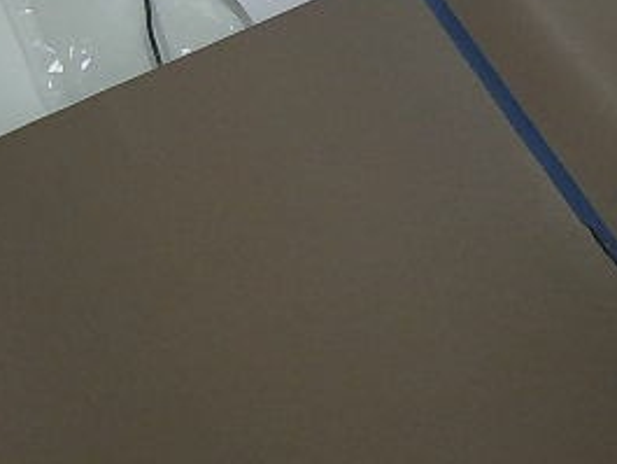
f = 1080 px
Q: What distance is the spot at pixel column 203, row 278 from the camera at?
A: It's about 554 millimetres away.
Q: So how far away from us is the spot at pixel column 410, row 1 in this picture?
A: Roughly 615 millimetres.
Q: Say the depth of the spot at pixel column 487, row 225.
A: That's 552 millimetres.
Q: depth of the spot at pixel column 408, row 257
A: Its depth is about 549 millimetres.
Q: dist the spot at pixel column 578, row 269 to the spot at pixel column 487, row 225?
A: Around 51 millimetres.
